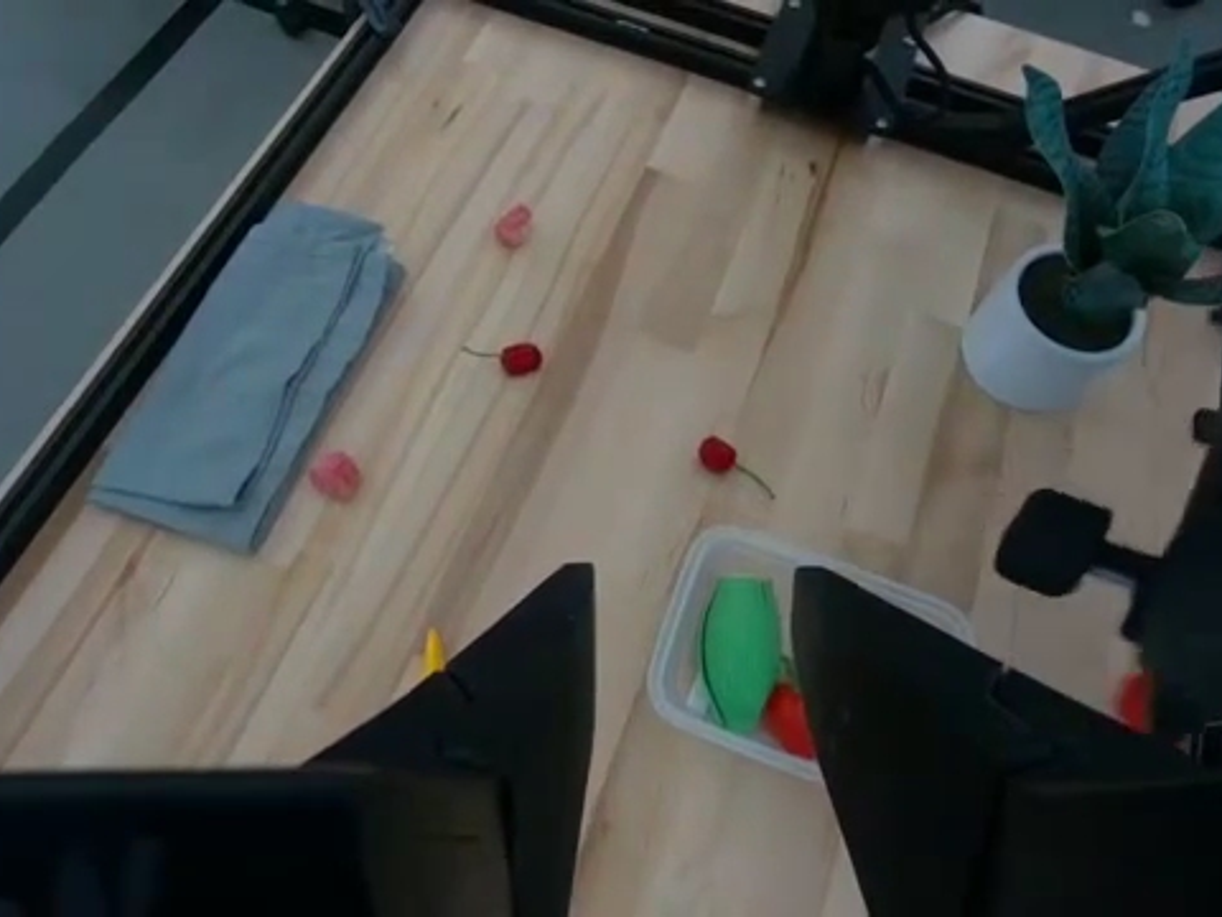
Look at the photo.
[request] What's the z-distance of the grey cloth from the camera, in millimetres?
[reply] 533 millimeters
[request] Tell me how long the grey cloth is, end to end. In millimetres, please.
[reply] 251 millimeters
